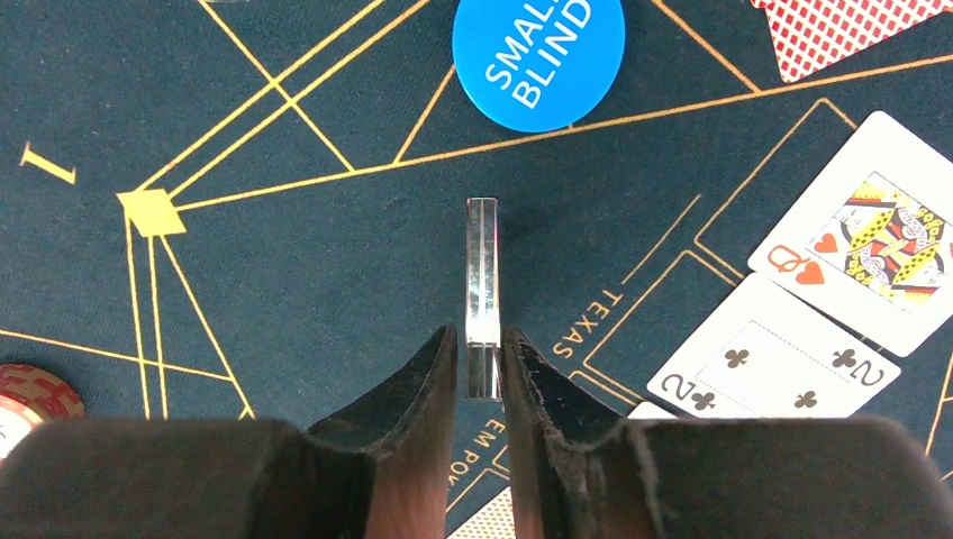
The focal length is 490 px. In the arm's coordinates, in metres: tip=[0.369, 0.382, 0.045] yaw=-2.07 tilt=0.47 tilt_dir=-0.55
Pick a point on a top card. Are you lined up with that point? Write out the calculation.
Top card: at (855, 252)
Where the gripper would land: (478, 334)
Error right in the image: about 0.139 m
Error up in the image: about 0.012 m
Image right, in the arm's axes = (cos(yaw), sin(yaw)) = (cos(-2.07), sin(-2.07)) = (-0.479, -0.878)
Image up, in the arm's axes = (-sin(yaw), cos(yaw)) = (0.878, -0.479)
Move = error right * image right + error up * image up = 0.139 * (-0.479, -0.878) + 0.012 * (0.878, -0.479) = (-0.056, -0.128) m
Goal = tip + move = (0.369, 0.382) + (-0.056, -0.128) = (0.313, 0.254) m
Length of the move = sqrt((-0.056)^2 + (-0.128)^2) = 0.140 m
Lined up (within 0.02 m)? 0.140 >= 0.02, so no
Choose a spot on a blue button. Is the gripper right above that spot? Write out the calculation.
Blue button: at (537, 47)
Where the gripper would land: (478, 334)
Error right in the image: about 0.019 m
Error up in the image: about 0.081 m
Image right, in the arm's axes = (cos(yaw), sin(yaw)) = (cos(-2.07), sin(-2.07)) = (-0.479, -0.878)
Image up, in the arm's axes = (-sin(yaw), cos(yaw)) = (0.878, -0.479)
Move = error right * image right + error up * image up = 0.019 * (-0.479, -0.878) + 0.081 * (0.878, -0.479) = (0.062, -0.055) m
Goal = tip + move = (0.369, 0.382) + (0.062, -0.055) = (0.431, 0.327) m
Length of the move = sqrt(0.062^2 + (-0.055)^2) = 0.083 m
Lined up (within 0.02 m)? 0.083 >= 0.02, so no
